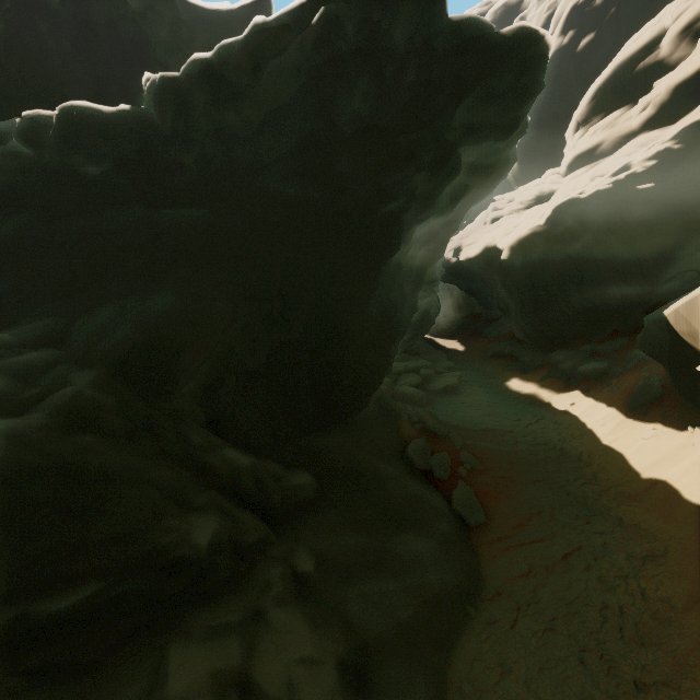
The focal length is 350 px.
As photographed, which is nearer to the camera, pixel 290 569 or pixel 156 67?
pixel 290 569

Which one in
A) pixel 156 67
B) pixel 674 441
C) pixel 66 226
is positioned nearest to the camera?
pixel 66 226

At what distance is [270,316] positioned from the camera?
472 inches

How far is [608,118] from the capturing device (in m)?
28.1

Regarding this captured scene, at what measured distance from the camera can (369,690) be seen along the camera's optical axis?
6902 mm

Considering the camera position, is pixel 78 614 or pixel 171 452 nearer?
pixel 78 614

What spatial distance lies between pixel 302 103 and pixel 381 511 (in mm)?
13219

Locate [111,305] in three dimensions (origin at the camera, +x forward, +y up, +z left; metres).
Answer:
(10.39, 1.32, 7.09)

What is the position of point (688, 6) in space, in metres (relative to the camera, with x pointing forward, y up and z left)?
(23.62, 23.22, -22.85)

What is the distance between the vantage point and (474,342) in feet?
126

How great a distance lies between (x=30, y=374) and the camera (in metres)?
8.48

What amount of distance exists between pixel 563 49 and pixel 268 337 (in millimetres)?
56401

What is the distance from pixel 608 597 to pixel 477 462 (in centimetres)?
515

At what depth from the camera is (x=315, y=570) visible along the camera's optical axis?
345 inches

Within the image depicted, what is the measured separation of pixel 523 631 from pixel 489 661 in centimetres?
115

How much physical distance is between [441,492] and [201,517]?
7551 millimetres

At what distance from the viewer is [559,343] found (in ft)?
89.5

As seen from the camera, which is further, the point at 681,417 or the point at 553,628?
the point at 681,417

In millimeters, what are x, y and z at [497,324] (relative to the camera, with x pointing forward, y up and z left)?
(38438, 2823, -16156)

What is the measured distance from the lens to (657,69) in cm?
2550

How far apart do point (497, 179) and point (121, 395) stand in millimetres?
15906

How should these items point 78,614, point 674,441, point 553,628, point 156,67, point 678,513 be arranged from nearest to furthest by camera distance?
point 78,614 < point 553,628 < point 678,513 < point 674,441 < point 156,67

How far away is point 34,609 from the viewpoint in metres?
5.49
